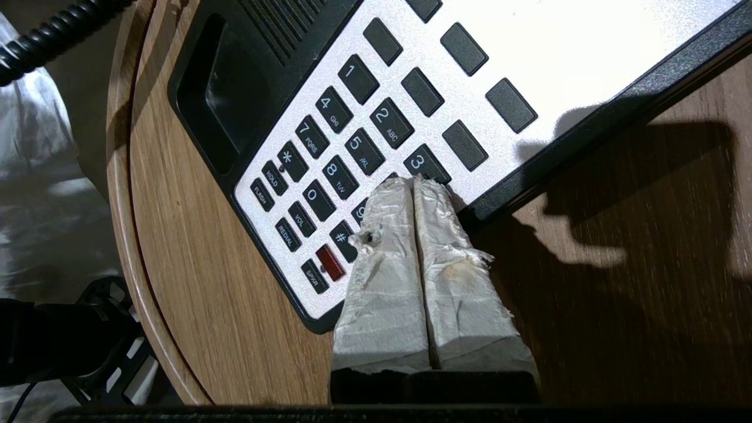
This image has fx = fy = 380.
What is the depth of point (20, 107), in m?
0.363
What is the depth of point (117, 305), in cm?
51.5
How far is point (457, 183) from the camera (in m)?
0.118
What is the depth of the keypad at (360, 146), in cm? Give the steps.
Real size ~ 1.5 cm
Opposite edges: (352, 135), (376, 169)
Apparent size = sqrt((376 - 352)**2 + (169 - 135)**2) = 42 px
Depth = focal length * real size / apparent size = 380 * 1.5 / 42 = 13.6 cm
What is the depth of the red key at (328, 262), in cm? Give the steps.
Real size ~ 1.5 cm
Opposite edges: (320, 248), (339, 278)
Apparent size = sqrt((339 - 320)**2 + (278 - 248)**2) = 36 px
Depth = focal length * real size / apparent size = 380 * 1.5 / 36 = 15.8 cm
